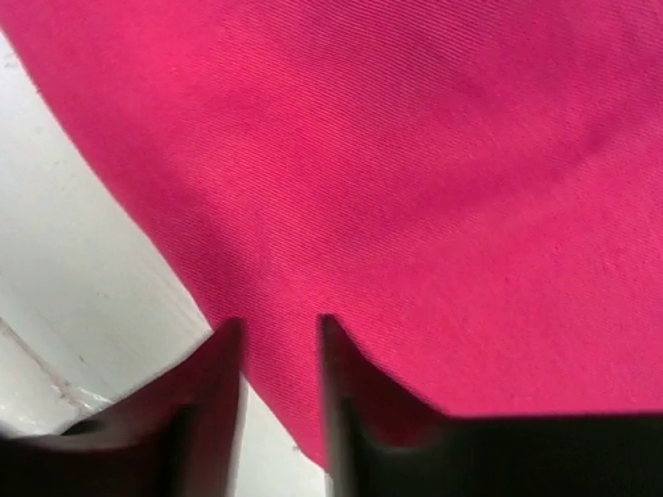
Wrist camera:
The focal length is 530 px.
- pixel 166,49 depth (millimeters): 222
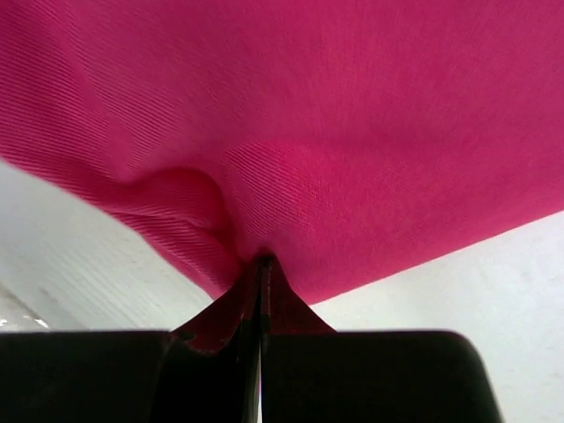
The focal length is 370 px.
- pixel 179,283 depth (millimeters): 182
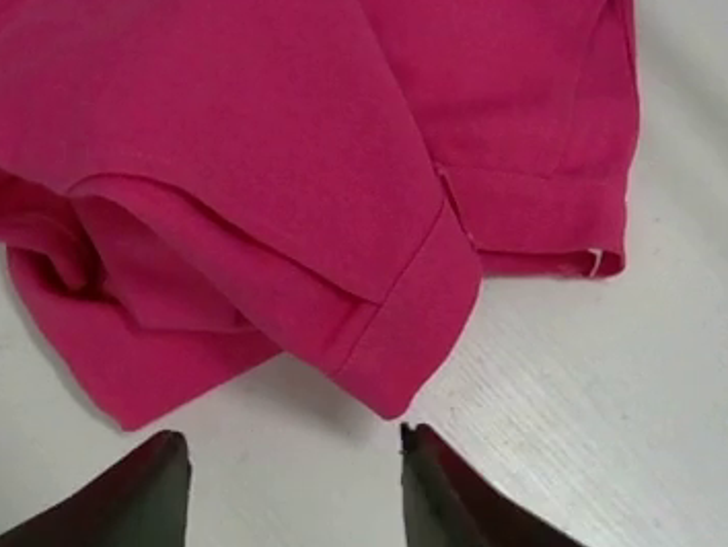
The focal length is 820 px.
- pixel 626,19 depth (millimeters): 469
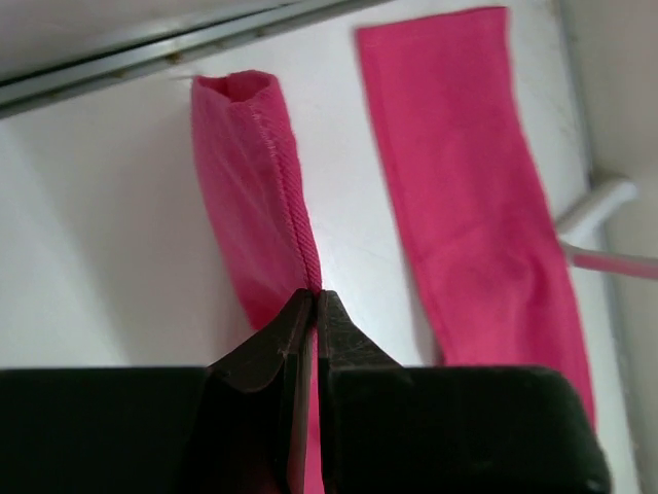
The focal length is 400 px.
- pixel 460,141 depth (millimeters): 424
